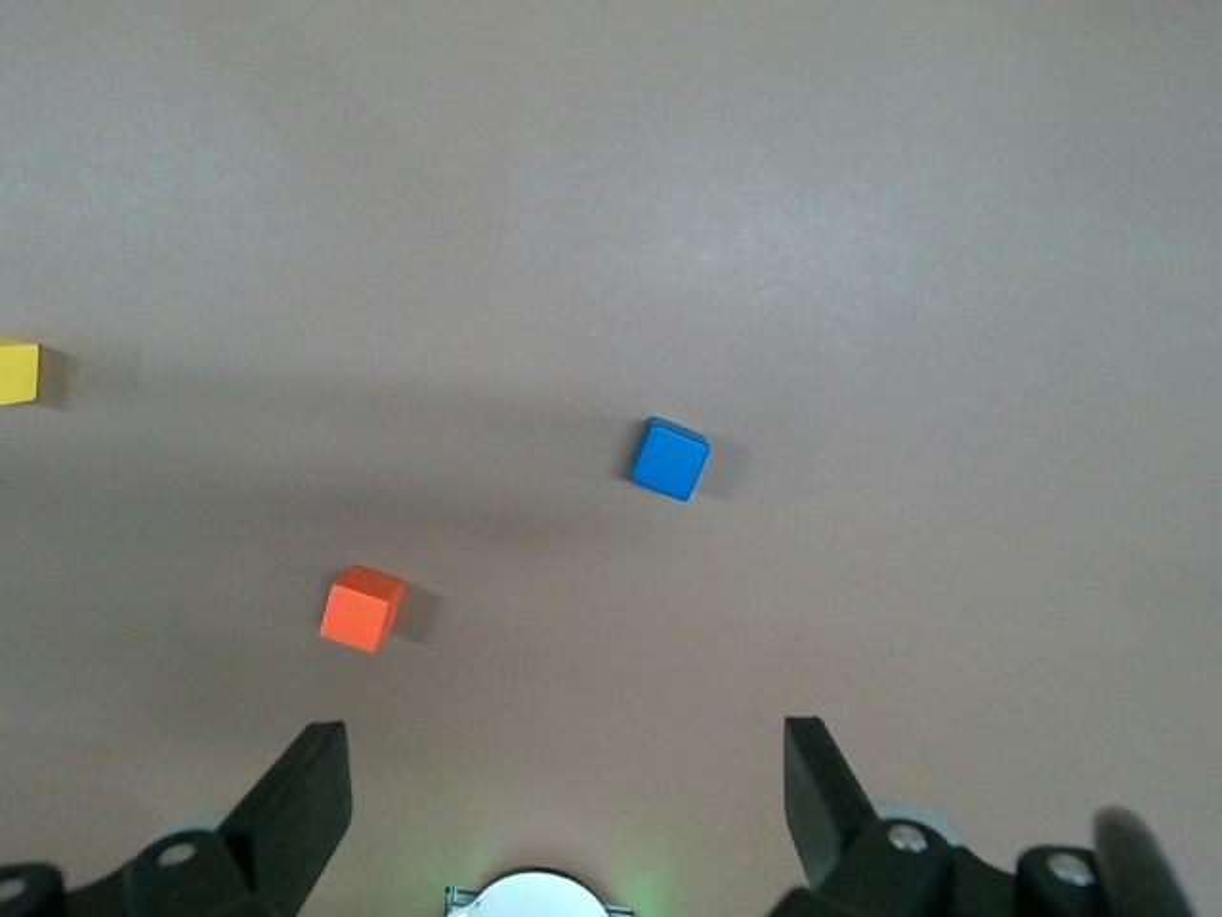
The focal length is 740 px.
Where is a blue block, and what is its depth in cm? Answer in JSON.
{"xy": [673, 457], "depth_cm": 58.5}
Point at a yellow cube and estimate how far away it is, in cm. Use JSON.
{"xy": [20, 354], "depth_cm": 60.9}
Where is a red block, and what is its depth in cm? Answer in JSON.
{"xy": [363, 602], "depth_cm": 61.8}
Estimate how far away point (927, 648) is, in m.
0.663
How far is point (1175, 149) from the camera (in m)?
0.571
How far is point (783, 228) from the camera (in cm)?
59.3
